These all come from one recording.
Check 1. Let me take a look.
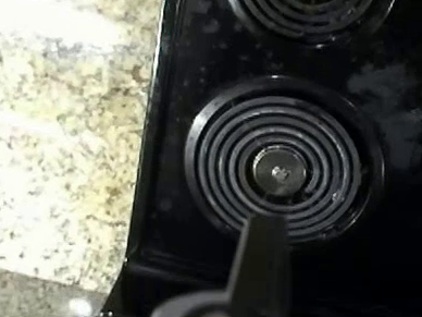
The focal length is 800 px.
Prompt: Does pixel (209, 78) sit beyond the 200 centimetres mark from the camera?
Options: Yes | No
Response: No

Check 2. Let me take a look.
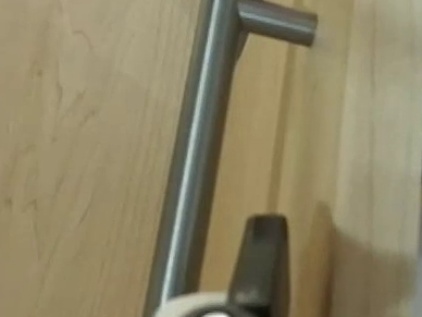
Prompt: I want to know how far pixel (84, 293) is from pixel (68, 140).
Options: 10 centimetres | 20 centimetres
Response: 10 centimetres

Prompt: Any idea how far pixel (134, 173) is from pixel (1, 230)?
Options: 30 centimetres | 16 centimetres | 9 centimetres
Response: 9 centimetres

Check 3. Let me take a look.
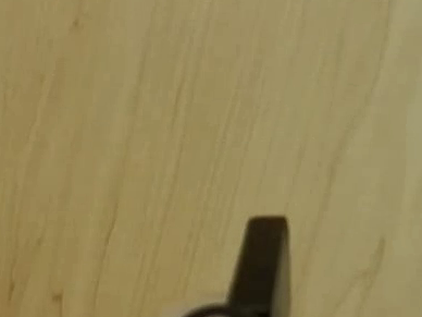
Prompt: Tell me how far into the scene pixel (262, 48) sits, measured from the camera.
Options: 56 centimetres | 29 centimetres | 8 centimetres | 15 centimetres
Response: 29 centimetres

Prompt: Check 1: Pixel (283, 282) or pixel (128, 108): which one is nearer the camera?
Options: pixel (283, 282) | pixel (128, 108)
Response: pixel (283, 282)

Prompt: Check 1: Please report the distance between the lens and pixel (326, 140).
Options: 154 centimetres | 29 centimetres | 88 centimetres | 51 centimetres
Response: 88 centimetres

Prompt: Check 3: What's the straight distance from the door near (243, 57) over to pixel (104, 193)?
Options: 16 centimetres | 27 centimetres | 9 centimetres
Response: 9 centimetres

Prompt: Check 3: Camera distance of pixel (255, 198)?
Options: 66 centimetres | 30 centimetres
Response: 30 centimetres

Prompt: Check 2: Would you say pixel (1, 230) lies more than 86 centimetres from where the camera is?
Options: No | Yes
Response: No

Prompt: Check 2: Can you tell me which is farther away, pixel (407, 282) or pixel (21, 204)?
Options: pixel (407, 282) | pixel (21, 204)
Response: pixel (21, 204)

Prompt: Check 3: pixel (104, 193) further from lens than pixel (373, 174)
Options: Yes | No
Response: Yes

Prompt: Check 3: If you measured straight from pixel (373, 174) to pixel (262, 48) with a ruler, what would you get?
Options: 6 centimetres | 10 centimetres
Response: 6 centimetres

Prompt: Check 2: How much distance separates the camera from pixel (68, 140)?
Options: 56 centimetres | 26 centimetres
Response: 56 centimetres

